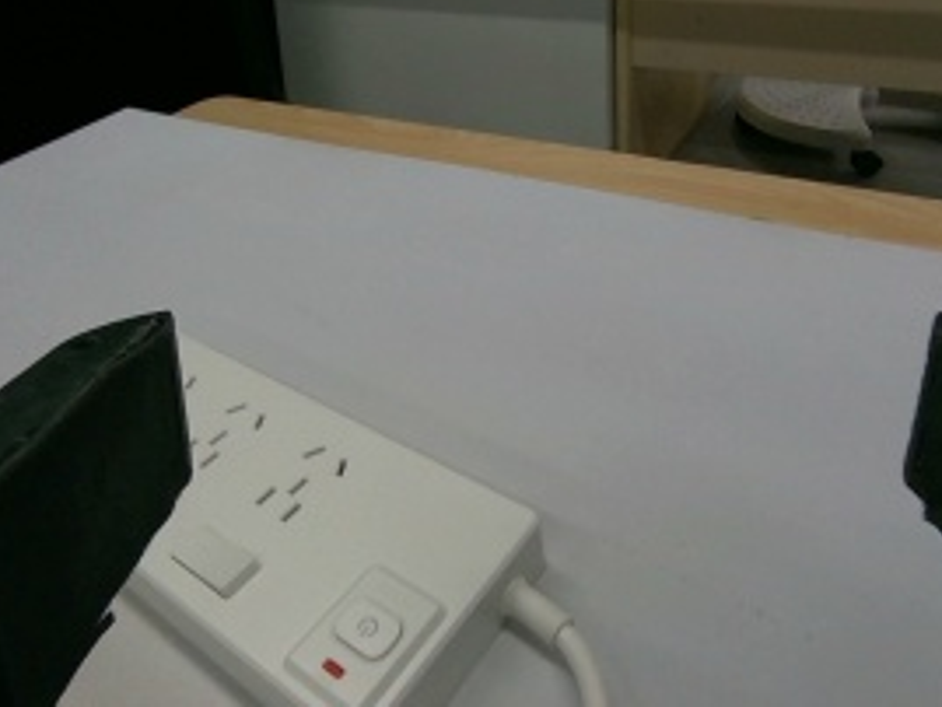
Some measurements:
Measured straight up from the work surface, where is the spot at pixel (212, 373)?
2.4 centimetres
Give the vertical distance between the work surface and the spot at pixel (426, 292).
0.0 centimetres
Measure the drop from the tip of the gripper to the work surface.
14.6 centimetres
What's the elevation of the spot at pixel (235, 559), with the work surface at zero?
2.5 centimetres
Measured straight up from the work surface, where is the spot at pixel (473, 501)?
2.4 centimetres
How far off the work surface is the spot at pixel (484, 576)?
2.4 centimetres
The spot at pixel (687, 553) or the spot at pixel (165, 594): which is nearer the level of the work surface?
the spot at pixel (687, 553)
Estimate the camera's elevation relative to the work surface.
21.5 centimetres
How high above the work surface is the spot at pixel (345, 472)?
2.4 centimetres
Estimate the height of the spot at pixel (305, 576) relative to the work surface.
2.4 centimetres
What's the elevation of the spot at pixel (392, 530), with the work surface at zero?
2.4 centimetres
